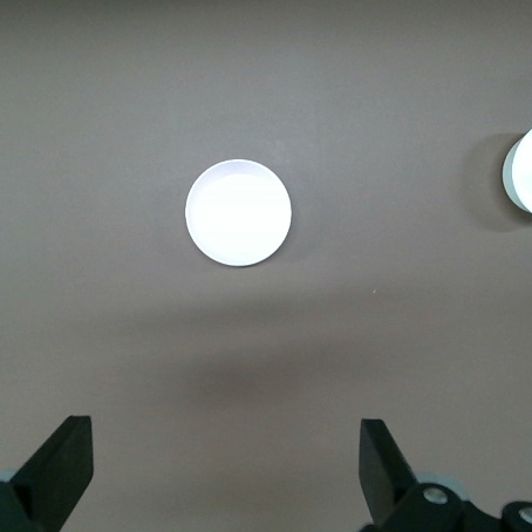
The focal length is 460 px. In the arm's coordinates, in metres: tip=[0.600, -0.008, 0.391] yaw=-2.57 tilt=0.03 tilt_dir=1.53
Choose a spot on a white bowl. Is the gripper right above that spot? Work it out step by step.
White bowl: at (238, 210)
Going straight down, the gripper lands at: (253, 271)
Error right in the picture: about -0.017 m
Error up in the picture: about 0.075 m
Picture right, in the arm's axes = (cos(yaw), sin(yaw)) = (cos(-2.57), sin(-2.57)) = (-0.841, -0.541)
Picture up, in the arm's axes = (-sin(yaw), cos(yaw)) = (0.541, -0.841)
Move = error right * picture right + error up * picture up = -0.017 * (-0.841, -0.541) + 0.075 * (0.541, -0.841) = (0.055, -0.054) m
New position = tip + move = (0.600, -0.008) + (0.055, -0.054) = (0.655, -0.062) m
Length of the move = sqrt(0.055^2 + (-0.054)^2) = 0.077 m
Lined up (within 0.02 m)? 0.077 >= 0.02, so no
